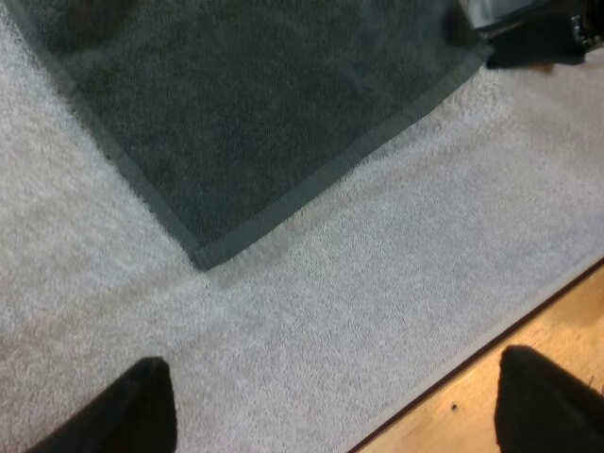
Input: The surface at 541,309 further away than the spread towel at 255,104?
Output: Yep
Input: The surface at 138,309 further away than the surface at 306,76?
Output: Nope
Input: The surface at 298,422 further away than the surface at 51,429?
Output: Yep
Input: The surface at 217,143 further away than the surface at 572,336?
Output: Nope
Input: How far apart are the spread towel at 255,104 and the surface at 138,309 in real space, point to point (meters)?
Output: 0.147 metres
